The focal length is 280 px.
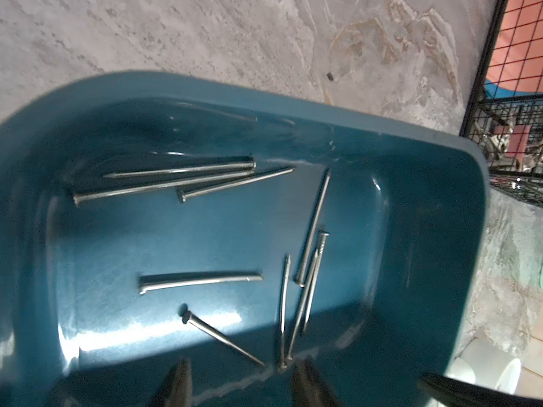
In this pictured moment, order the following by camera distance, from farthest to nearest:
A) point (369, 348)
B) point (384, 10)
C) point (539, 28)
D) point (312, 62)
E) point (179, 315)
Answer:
point (539, 28) → point (369, 348) → point (384, 10) → point (312, 62) → point (179, 315)

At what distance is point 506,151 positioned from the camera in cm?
26.8

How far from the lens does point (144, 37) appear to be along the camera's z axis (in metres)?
0.117

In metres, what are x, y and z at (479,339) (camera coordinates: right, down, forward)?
(0.273, 0.170, 0.401)

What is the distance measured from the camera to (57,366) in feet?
0.377

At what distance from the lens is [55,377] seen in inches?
4.49

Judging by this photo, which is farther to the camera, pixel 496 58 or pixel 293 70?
pixel 496 58

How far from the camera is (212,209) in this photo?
0.147 m

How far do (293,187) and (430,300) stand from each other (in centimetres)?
12.2

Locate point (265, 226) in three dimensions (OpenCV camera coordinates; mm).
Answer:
(-4, 13, 167)

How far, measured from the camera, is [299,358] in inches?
7.97

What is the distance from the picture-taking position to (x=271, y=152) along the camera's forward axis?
0.153m

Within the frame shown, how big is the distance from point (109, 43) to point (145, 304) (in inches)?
4.43

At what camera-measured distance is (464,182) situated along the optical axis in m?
0.172

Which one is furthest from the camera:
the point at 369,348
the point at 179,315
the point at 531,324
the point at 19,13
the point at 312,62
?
the point at 531,324

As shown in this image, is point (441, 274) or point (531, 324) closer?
point (441, 274)

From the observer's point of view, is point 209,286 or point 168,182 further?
point 209,286

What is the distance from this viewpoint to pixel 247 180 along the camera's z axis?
0.153 metres

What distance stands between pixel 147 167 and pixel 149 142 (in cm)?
1.2

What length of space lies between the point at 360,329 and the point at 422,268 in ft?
0.215

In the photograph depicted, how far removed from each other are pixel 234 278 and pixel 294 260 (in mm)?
45

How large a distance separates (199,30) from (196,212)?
8.1cm

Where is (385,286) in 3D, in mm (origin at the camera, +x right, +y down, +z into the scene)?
(87, 61, 228)
